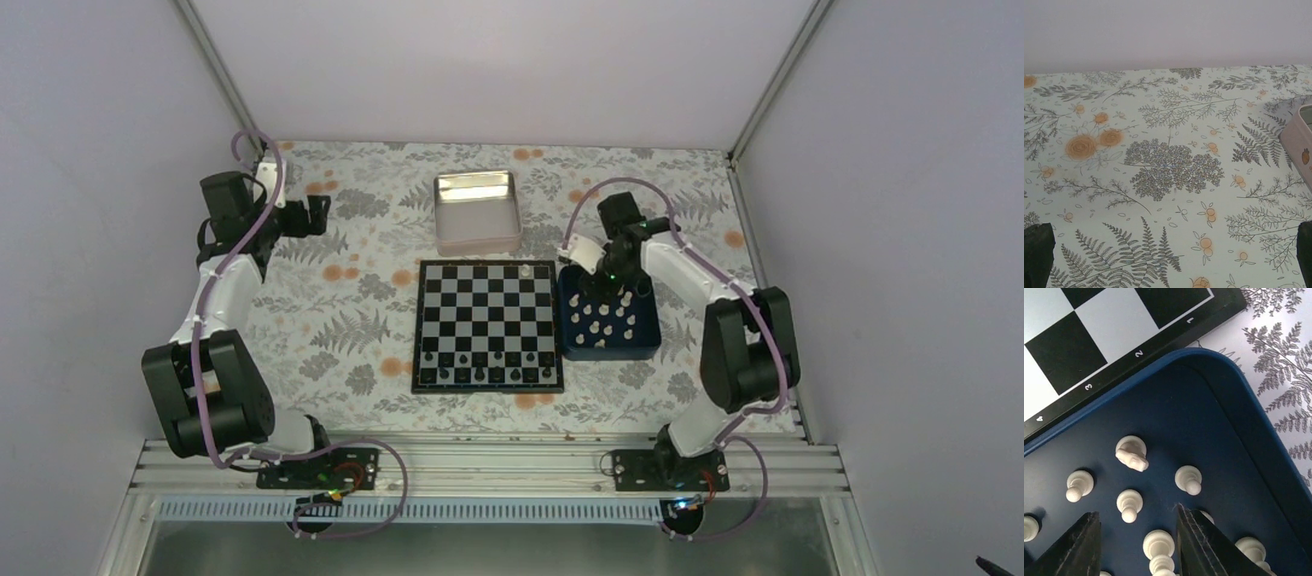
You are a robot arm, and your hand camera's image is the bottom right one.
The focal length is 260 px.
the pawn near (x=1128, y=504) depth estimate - 15.1 cm
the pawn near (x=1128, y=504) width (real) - 1.6 cm
